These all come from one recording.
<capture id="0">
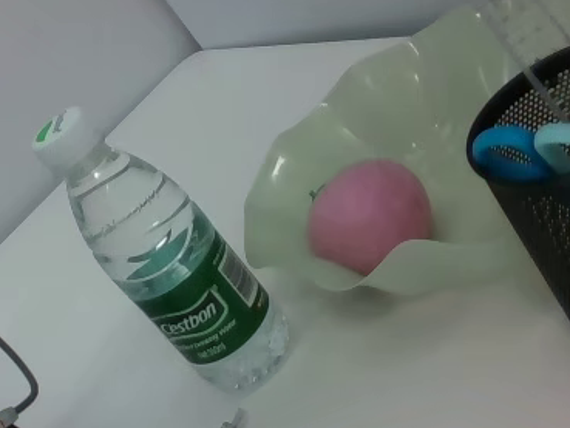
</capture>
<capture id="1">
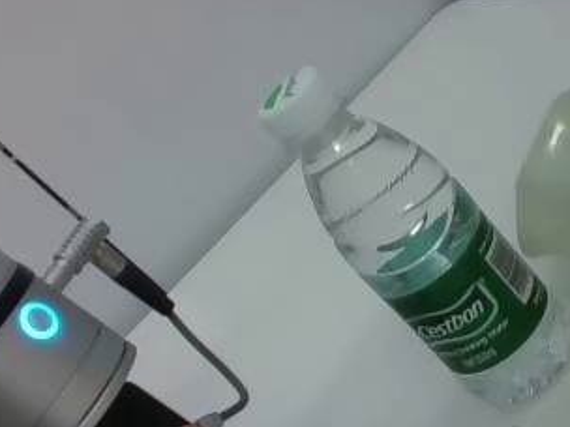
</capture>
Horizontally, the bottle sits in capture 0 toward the left.
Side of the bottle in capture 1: right.
